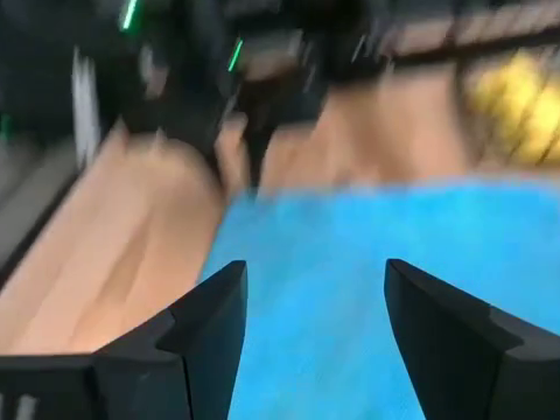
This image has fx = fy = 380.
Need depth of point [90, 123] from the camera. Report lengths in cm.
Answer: 52.9 cm.
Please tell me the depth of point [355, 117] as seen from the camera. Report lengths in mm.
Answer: 489 mm.
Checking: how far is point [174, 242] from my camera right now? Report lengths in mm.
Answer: 363 mm.
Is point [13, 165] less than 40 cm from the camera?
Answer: No.
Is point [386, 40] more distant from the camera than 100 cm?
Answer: No.
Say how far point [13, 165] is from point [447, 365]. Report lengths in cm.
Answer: 65.2 cm.
